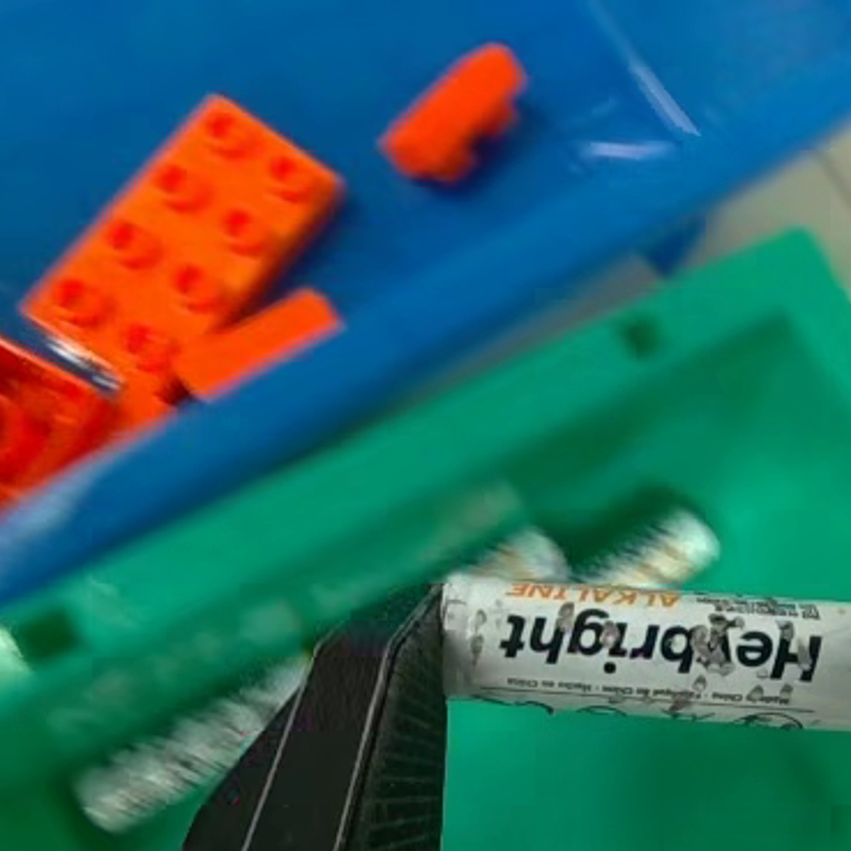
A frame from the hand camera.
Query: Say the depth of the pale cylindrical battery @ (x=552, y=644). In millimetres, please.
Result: Depth: 95 millimetres.
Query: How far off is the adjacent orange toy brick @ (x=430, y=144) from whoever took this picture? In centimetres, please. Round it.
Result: Its depth is about 20 centimetres.
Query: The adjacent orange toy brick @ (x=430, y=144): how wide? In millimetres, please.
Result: Something like 16 millimetres.
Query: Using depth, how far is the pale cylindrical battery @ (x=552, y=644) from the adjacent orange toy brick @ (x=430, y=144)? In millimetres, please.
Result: Around 151 millimetres, point to point.
